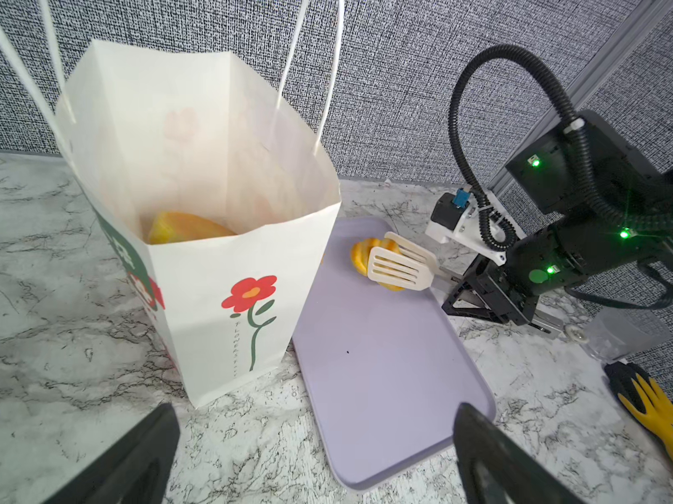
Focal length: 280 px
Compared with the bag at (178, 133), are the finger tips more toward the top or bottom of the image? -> Bottom
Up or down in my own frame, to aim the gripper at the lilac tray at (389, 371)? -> Down
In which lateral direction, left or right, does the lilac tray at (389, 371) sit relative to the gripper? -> Right
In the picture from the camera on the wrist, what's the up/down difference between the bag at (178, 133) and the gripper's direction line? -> Up 64 millimeters
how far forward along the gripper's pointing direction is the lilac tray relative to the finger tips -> 224 millimeters
